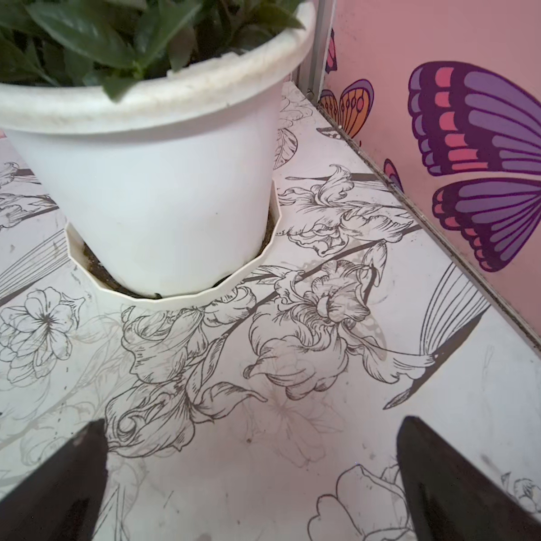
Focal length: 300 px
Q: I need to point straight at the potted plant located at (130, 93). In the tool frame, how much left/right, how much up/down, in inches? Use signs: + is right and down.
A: [-1.5, -3.5]
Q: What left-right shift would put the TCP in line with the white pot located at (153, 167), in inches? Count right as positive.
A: -1.6
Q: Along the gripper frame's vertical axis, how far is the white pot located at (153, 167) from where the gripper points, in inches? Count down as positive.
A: -2.6
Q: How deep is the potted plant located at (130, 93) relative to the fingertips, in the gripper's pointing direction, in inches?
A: 1.5
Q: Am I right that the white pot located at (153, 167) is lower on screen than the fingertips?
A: no
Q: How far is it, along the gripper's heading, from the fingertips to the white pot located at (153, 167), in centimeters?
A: 6.2
